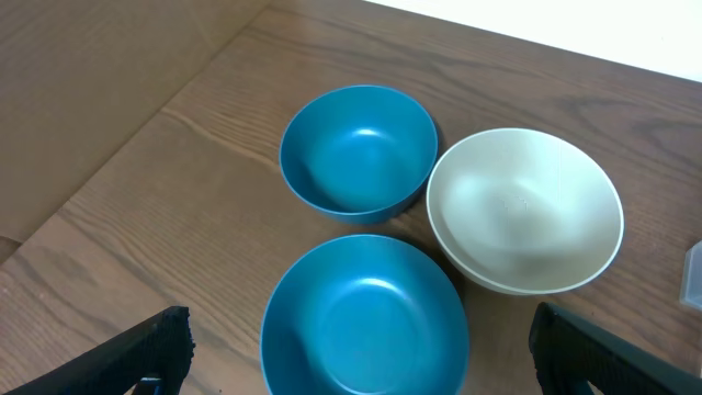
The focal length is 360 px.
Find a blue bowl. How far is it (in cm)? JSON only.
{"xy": [364, 330], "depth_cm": 34.0}
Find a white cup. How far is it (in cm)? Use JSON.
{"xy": [524, 210], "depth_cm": 38.5}
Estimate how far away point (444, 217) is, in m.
0.378
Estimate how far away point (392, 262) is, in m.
0.337
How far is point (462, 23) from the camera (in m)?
0.547
